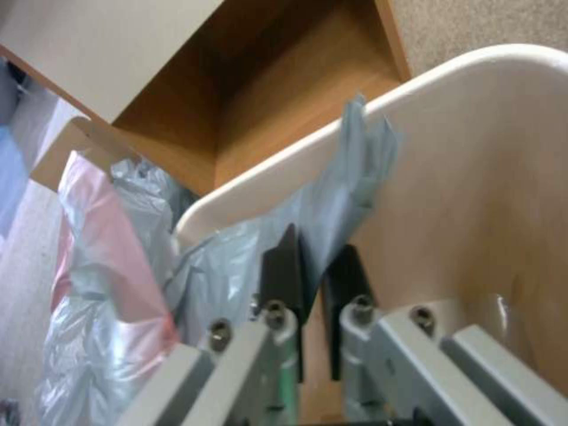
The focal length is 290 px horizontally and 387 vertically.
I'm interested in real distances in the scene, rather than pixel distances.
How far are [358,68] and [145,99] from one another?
0.368 m

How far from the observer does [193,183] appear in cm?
55.3

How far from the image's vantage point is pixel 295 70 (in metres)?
0.558

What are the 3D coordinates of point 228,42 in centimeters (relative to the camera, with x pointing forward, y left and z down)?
(70.6, 13.8, -31.6)

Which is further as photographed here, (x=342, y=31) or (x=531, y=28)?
(x=342, y=31)

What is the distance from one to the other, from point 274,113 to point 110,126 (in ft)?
0.912

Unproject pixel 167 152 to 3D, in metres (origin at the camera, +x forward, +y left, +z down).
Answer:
(0.517, 0.209, -0.082)

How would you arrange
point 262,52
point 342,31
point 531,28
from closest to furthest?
point 531,28, point 342,31, point 262,52

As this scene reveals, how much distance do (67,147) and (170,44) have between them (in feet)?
2.435

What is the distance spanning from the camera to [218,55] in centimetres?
72.3

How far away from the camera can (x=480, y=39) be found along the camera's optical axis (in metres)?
0.447

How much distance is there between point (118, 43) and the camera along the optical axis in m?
0.363

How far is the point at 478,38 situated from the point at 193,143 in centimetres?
51.7

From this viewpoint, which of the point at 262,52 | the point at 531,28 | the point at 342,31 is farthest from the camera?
the point at 262,52

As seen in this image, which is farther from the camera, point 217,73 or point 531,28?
point 217,73

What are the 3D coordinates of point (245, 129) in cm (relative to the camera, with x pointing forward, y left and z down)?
(59.3, 8.0, -13.1)

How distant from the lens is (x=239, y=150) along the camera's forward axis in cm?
58.4

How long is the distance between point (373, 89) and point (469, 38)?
176 mm

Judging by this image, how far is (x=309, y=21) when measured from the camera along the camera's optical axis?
57.7 cm

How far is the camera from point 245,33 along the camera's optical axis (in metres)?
0.693

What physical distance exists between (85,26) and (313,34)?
0.377m

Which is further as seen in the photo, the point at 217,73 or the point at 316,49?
the point at 217,73

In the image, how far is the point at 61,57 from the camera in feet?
1.204
